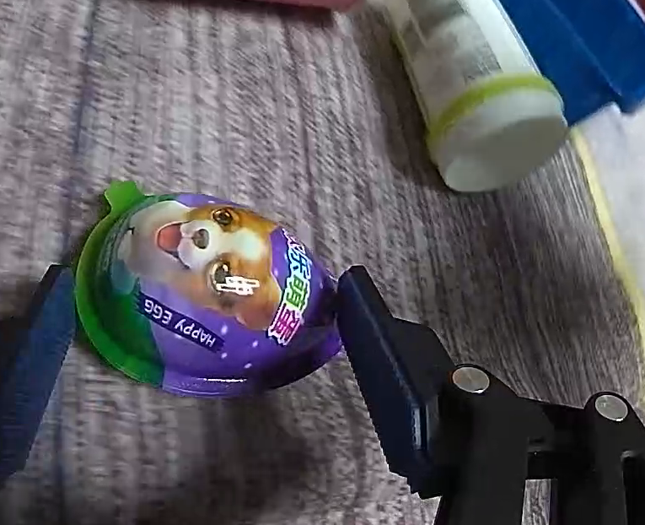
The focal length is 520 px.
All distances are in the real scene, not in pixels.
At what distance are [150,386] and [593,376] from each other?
17.9 centimetres

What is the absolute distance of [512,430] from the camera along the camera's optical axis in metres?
0.075

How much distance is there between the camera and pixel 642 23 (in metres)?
0.254

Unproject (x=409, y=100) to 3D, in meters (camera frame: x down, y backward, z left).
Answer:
(-0.065, -0.207, -0.038)

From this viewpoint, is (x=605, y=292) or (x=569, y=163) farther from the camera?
(x=569, y=163)

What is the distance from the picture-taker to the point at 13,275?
0.393 ft

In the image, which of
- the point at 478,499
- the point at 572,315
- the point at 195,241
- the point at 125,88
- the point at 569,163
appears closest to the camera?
the point at 478,499

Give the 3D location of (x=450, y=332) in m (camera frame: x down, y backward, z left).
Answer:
(0.025, -0.175, -0.045)

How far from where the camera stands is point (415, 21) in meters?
0.184

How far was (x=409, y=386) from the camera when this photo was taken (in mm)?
85

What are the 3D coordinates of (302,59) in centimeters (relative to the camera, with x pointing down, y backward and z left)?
(-7.8, -19.0, 0.6)

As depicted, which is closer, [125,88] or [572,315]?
[125,88]

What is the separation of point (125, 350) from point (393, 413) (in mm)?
63

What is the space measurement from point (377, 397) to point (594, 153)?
23.2 cm

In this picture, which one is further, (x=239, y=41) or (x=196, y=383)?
(x=239, y=41)

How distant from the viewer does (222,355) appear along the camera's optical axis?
0.365 ft

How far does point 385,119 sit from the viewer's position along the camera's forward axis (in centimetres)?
19.6

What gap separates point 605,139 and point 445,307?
177 mm

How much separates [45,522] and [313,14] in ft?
0.677

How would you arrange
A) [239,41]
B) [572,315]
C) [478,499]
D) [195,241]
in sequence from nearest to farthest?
[478,499], [195,241], [239,41], [572,315]

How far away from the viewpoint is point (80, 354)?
117 millimetres

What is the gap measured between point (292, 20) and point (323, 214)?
3.42 inches

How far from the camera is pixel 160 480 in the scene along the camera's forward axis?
0.114m
